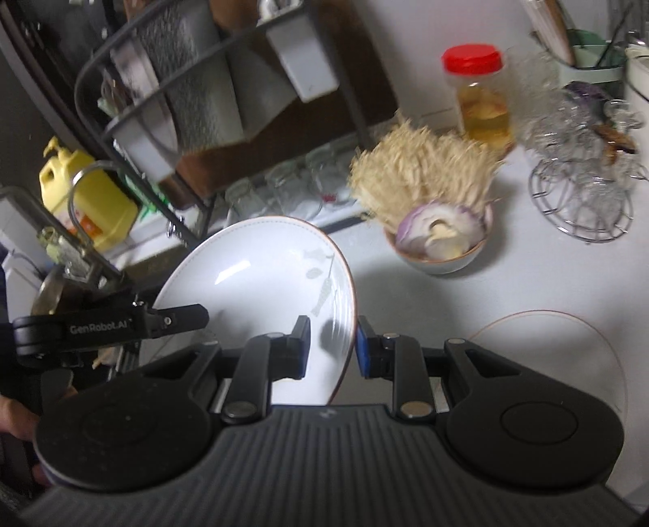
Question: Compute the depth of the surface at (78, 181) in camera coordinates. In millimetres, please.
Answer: Roughly 356 mm.

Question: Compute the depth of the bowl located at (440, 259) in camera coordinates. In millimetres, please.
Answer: Roughly 282 mm.

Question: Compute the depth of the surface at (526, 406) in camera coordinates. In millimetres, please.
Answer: Roughly 49 mm.

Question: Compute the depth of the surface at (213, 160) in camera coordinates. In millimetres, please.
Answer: Roughly 428 mm.

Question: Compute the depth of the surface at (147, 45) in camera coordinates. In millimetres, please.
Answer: Roughly 226 mm.

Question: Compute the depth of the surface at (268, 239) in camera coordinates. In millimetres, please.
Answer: Roughly 200 mm.

